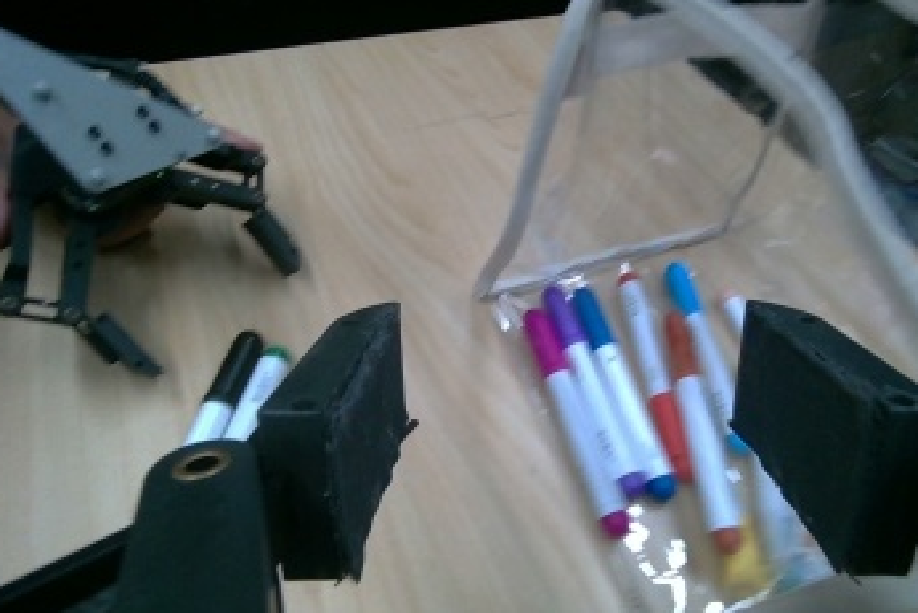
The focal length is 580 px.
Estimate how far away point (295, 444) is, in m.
0.066
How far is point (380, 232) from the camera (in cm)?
39.0
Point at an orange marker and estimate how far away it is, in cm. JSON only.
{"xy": [704, 439], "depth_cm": 29.6}
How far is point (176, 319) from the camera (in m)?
0.326
